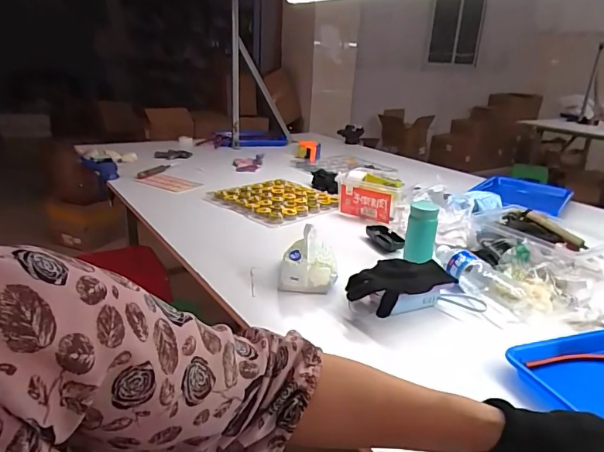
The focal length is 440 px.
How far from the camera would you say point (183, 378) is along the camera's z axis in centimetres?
27.7

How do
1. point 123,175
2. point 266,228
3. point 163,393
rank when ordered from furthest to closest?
point 123,175 > point 266,228 > point 163,393

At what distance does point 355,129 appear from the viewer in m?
2.239

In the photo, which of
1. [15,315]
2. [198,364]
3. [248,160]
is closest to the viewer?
[15,315]

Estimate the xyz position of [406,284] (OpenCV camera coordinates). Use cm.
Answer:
(16.9, 9.5, 71.5)

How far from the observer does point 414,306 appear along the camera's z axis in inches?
29.32

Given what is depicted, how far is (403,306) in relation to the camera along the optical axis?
2.415 feet

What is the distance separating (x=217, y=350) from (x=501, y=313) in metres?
0.573

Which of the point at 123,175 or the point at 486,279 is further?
the point at 123,175

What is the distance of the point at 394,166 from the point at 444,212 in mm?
934

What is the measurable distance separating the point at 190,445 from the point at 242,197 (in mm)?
932

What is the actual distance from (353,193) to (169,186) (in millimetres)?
583

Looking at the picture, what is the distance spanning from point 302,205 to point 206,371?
913mm

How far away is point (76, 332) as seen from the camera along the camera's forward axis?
21.6 centimetres

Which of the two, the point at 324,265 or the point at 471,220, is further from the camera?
the point at 471,220

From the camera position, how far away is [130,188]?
137.5 centimetres

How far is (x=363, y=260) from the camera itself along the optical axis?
0.951 m

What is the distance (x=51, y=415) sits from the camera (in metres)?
0.213

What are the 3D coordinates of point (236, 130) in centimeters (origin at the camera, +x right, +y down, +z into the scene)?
(-29.8, -43.6, 201.2)

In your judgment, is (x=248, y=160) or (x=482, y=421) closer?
(x=482, y=421)

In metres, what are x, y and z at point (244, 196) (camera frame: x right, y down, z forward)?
(-0.159, -0.080, 1.217)

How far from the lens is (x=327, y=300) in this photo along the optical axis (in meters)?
0.771

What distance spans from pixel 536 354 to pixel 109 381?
577 mm
